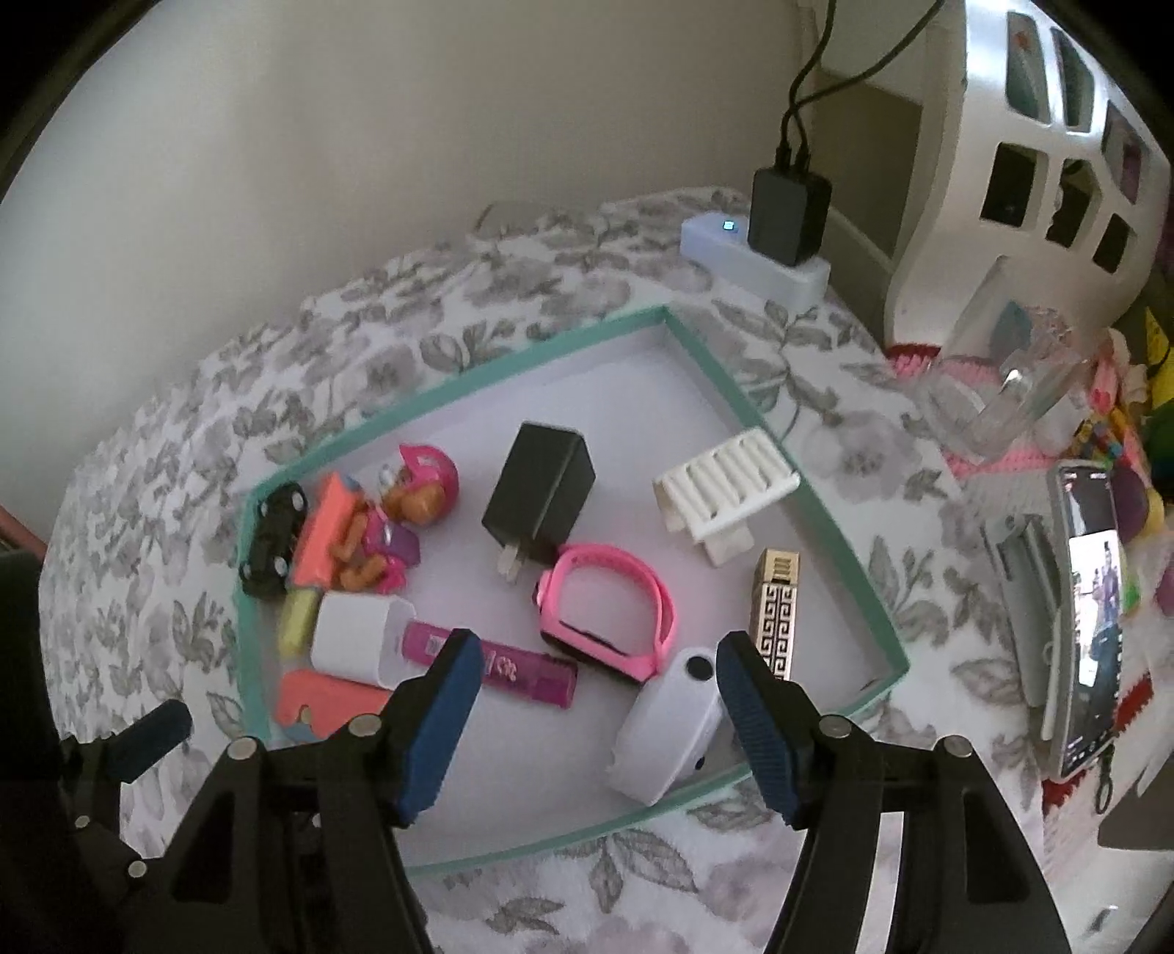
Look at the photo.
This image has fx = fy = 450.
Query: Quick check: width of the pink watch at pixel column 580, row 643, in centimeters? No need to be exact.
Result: about 6 cm
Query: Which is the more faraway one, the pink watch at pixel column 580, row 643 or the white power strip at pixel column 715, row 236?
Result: the white power strip
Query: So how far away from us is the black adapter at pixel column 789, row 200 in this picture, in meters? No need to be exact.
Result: about 0.21 m
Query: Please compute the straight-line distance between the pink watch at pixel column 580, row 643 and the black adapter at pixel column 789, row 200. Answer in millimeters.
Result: about 282 mm
